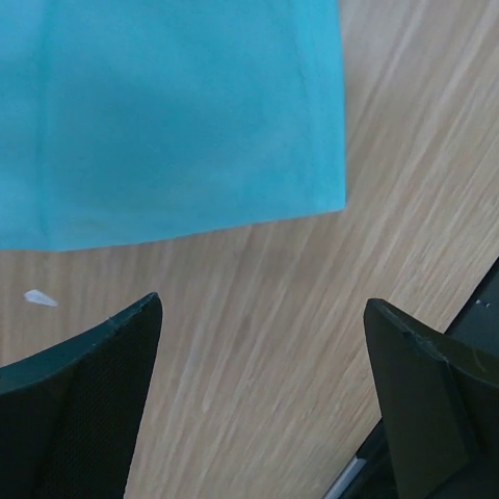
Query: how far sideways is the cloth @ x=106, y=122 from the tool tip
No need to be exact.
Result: From here, 6 centimetres left.
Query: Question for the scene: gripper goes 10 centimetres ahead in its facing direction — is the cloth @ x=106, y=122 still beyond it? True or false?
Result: false
